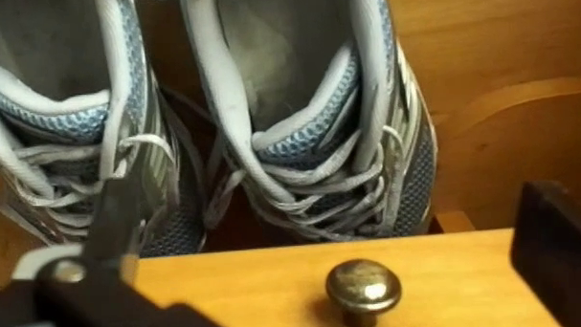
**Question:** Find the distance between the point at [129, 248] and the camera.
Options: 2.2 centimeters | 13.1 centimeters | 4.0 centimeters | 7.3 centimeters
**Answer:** 13.1 centimeters

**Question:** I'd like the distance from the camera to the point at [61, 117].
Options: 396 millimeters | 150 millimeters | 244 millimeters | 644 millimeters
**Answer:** 244 millimeters

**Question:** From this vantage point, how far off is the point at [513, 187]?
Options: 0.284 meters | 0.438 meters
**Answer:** 0.438 meters

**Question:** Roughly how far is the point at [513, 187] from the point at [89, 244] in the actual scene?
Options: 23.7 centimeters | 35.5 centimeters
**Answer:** 35.5 centimeters

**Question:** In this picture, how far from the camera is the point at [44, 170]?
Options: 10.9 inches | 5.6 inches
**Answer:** 10.9 inches

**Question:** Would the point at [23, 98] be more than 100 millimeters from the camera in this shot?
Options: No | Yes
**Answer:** Yes

